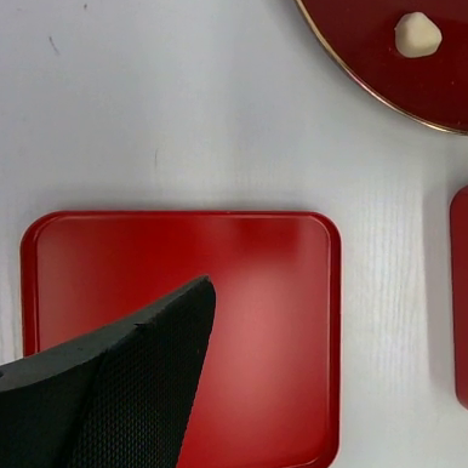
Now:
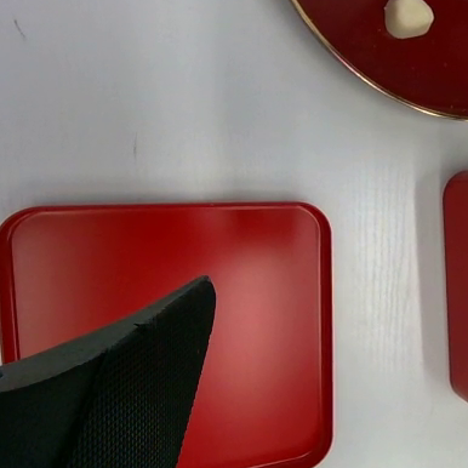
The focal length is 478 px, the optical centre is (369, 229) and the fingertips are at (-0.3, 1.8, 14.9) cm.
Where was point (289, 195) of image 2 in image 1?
[301, 205]
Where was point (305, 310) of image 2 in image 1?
[314, 317]
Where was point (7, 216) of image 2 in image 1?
[34, 220]
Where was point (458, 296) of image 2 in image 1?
[464, 307]
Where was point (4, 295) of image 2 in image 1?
[28, 296]
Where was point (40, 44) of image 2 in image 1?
[71, 59]
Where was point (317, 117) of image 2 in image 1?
[328, 130]
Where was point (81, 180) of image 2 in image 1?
[103, 187]
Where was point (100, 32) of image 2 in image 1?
[126, 49]
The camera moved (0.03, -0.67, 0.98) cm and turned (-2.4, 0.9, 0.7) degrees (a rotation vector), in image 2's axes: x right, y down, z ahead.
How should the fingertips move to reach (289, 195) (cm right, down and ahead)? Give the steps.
In image 1: (301, 205)
Lens distortion: small
Without the rotation = (301, 205) rotated by (2.4, -0.9, -0.7) degrees = (293, 186)
Shift in y = 186 - 195 = -9 px, too small to triangulate
Depth ≈ 31.3 cm
Right of the camera = (x - centre x) · depth / focal length = (289 - 369) · 31.3 / 478 = -5.2 cm
Down from the camera = (y - centre y) · depth / focal length = (195 - 229) · 31.3 / 478 = -2.2 cm
Offset = (right, down, depth) - fingertips = (-5.2, -2.2, 31.3) - (-0.3, 1.8, 14.9) = (-4.9, -4.0, 16.4) cm
Would the fingertips close on that exact spot? no
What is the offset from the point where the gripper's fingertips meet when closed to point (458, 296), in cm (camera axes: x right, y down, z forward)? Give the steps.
In image 1: (464, 307)
Lens distortion: small
Without the rotation = (464, 307) rotated by (2.4, -0.9, -0.7) degrees = (456, 285)
Shift in y = 285 - 296 = -11 px
Pixels from centre = 285 - 229 = 56 px
Depth = (focal length · move down - pixels from centre · move ahead) / shift = (478 · (-0.67) - 56 · 0.98) / (-11) = (-320.26 - 54.88) / (-11) = -375.14 / (-11) = 34.1 cm
Right of the camera = (x - centre x) · depth / focal length = (458 - 369) · 34.1 / 478 = 6.3 cm
Down from the camera = (y - centre y) · depth / focal length = (296 - 229) · 34.1 / 478 = 4.8 cm
Offset = (right, down, depth) - fingertips = (6.3, 4.8, 34.1) - (-0.3, 1.8, 14.9) = (6.6, 3.0, 19.2) cm
Would the fingertips close on that exact spot? no
